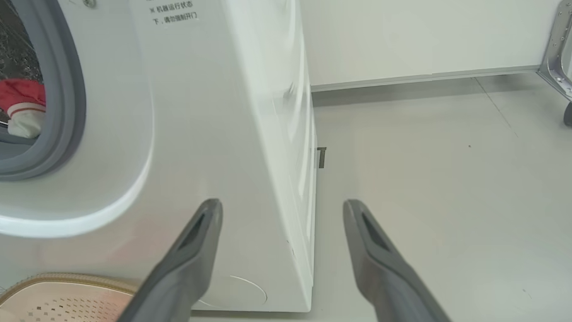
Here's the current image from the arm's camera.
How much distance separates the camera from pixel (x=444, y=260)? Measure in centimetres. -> 50.5 centimetres.
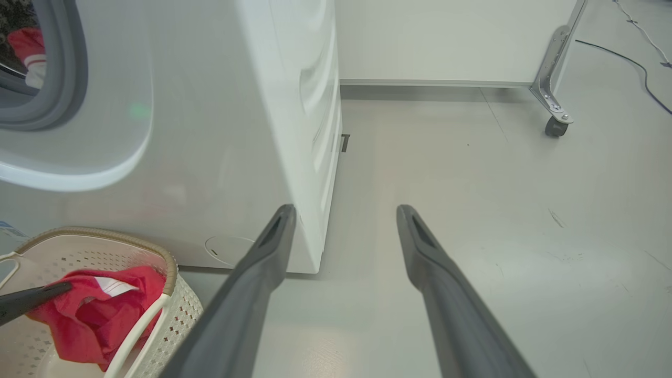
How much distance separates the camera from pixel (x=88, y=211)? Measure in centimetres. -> 35.3 centimetres.
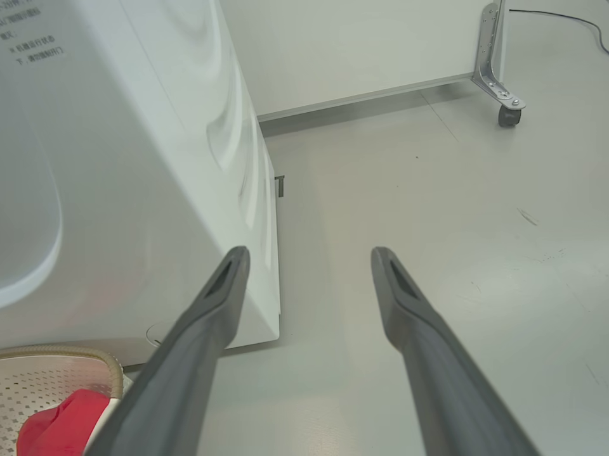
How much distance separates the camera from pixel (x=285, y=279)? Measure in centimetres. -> 57.6 centimetres.
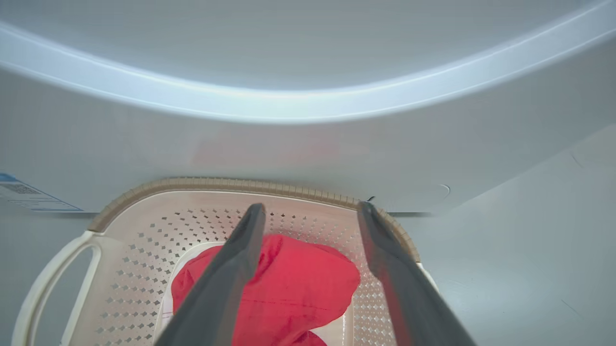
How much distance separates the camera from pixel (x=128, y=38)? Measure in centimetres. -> 12.8 centimetres.
